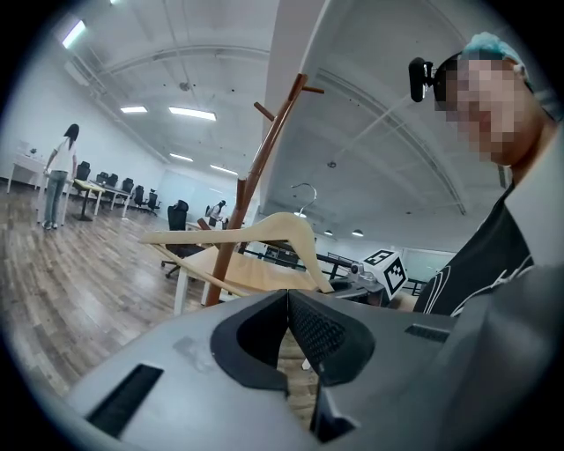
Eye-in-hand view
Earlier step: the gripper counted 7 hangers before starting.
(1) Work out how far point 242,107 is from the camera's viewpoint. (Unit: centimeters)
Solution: 238 centimeters.
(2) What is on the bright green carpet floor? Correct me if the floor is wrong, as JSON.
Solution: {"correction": "The floor is not bright green carpet; it is brown and grey with a wood-plank look."}
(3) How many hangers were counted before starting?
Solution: 7 hangers
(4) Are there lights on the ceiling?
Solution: Yes, there are lights on the ceiling.
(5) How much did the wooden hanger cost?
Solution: Can't tell from the photo.
